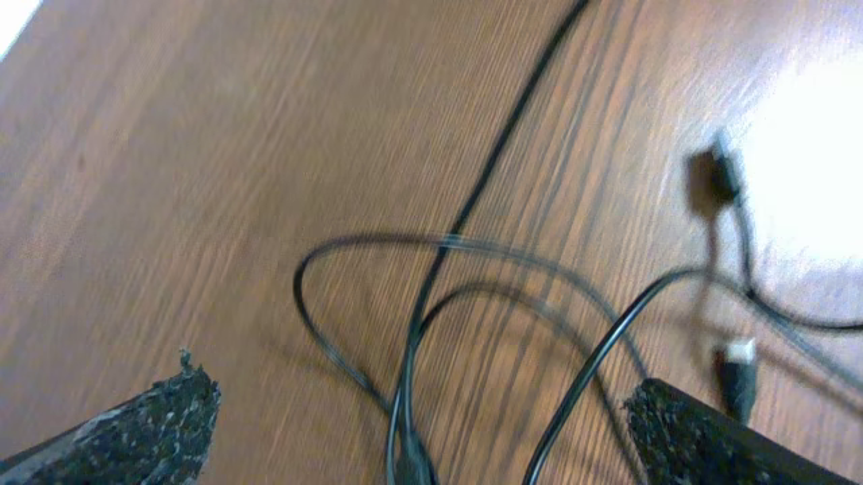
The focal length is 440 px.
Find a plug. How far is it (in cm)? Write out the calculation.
Location: (735, 354)
Edge pixels: (719, 381), (755, 381)
Size in the image = 755 − 719 = 36 px
Physical size ≈ 1.3 cm
Distance = focal length × physical size ÷ size in the image = 440 × 1.3 ÷ 36 = 15.9 cm
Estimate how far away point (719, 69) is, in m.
0.207
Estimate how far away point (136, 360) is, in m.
0.219
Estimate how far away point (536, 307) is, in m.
0.189
